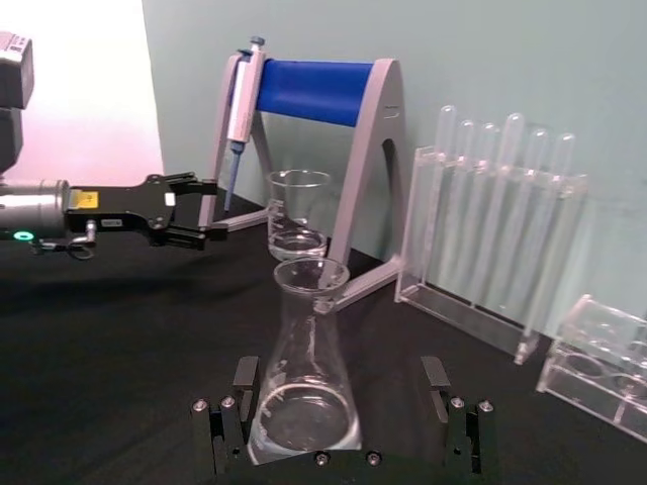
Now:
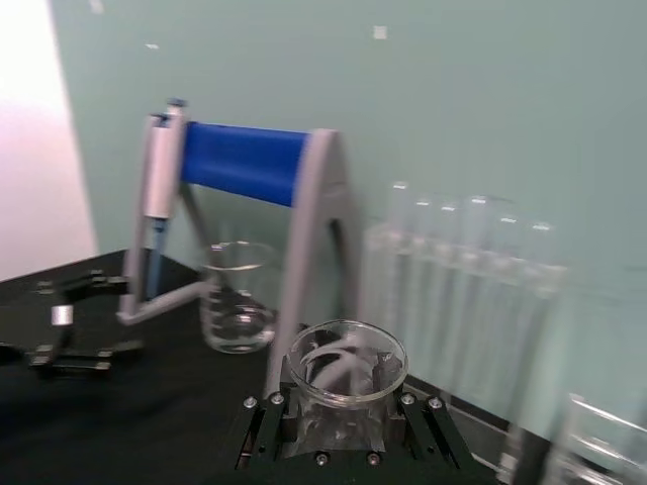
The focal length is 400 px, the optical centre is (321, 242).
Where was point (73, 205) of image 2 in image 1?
[148, 146]
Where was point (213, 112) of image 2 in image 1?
[283, 54]
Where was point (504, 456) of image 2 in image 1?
[521, 341]
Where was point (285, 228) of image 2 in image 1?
[342, 160]
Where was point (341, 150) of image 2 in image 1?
[399, 77]
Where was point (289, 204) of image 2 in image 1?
[353, 124]
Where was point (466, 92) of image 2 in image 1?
[514, 26]
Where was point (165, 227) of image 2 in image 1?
[242, 150]
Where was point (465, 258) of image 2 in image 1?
[501, 172]
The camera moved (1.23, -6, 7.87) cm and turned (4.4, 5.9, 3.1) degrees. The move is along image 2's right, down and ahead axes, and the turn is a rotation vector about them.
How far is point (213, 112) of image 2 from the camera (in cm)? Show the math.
Same point in image 1: (283, 54)
Lens distortion: small
Without the rotation = (283, 54) rotated by (-4.4, -5.9, -3.1) degrees = (234, 91)
Shift in x = 234 - 213 = 21 px
Pixels from centre = 234 - 321 = -87 px
Depth = (focal length * move right - pixels from centre * move ahead) / shift = (400 * 1.23 - (-87) * 7.87) / 21 = (492 - (-684.69)) / 21 = 1176.69 / 21 = 56.0 cm
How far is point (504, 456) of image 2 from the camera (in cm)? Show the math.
Same point in image 1: (521, 341)
Lens distortion: small
Without the rotation = (521, 341) rotated by (-4.4, -5.9, -3.1) degrees = (481, 359)
Shift in y = 359 - 456 = -97 px
Pixels from centre = 359 - 242 = 117 px
Depth = (focal length * move down - pixels from centre * move ahead) / shift = (400 * (-6) - 117 * 7.87) / (-97) = (-2400 - 920.79) / (-97) = -3320.79 / (-97) = 34.2 cm
